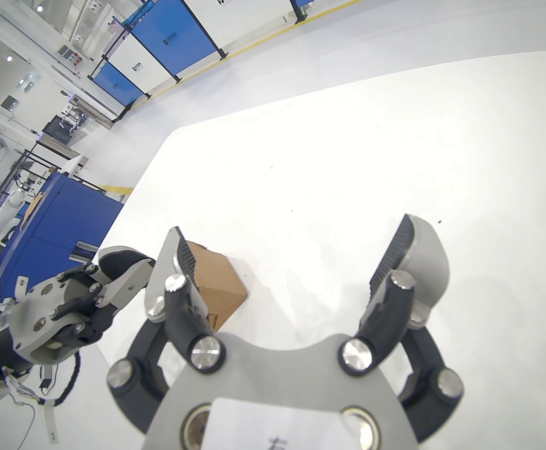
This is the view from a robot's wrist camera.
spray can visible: NO
